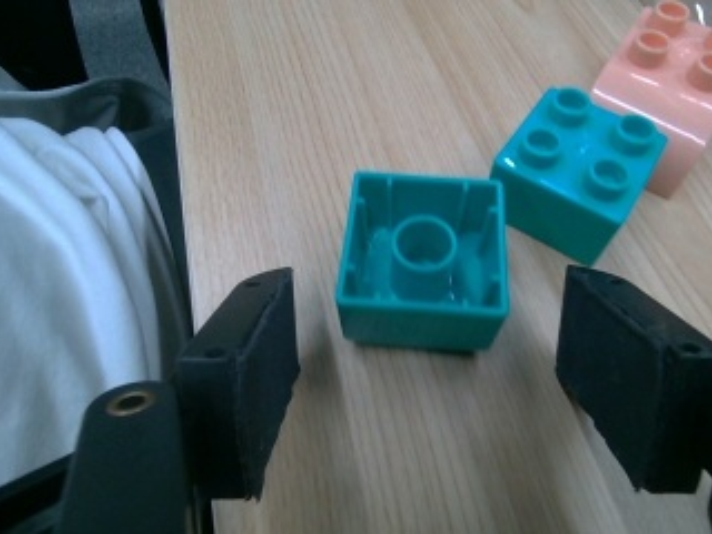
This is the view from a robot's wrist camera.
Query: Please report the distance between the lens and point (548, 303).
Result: About 11.1cm
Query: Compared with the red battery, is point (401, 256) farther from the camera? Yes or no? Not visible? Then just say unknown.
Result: unknown
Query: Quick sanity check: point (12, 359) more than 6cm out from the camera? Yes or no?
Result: Yes
